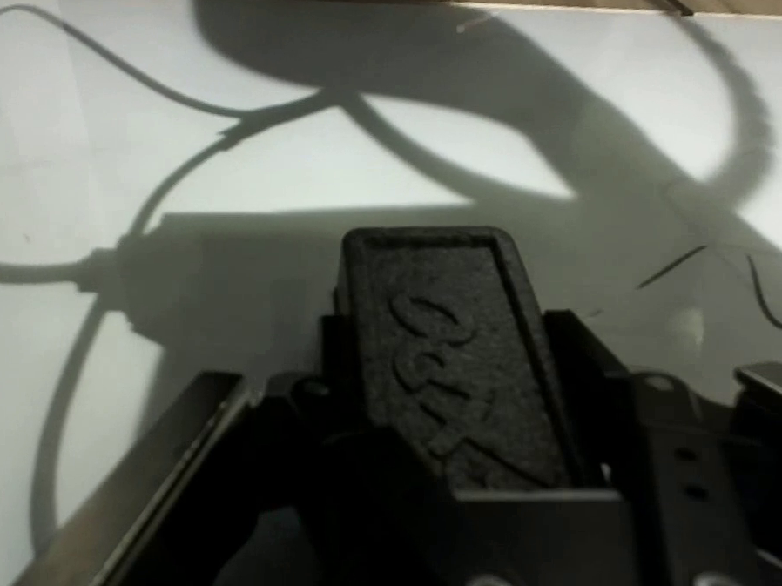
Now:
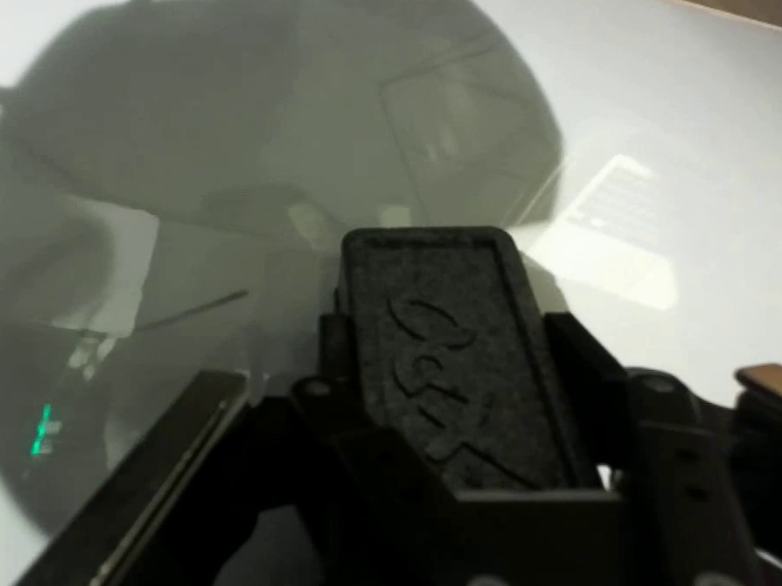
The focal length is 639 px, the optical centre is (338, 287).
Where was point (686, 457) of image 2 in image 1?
on the gripper
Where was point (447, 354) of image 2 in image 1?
moved
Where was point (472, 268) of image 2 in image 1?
moved
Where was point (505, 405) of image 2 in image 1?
moved
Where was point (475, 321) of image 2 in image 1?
moved
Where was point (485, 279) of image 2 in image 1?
moved
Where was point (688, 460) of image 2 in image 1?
on the gripper
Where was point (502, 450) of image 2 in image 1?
moved
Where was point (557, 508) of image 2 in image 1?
on the gripper
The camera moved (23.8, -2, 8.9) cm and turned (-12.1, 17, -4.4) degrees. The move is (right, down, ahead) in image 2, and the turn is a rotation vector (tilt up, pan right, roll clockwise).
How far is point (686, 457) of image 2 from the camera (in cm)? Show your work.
Same point in image 1: it moves with the camera, so can't triangulate
Depth by eye ≈ 9.5 cm
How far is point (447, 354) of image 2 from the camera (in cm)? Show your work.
Same point in image 1: it moved, so can't triangulate
Depth by eye ≈ 14.9 cm
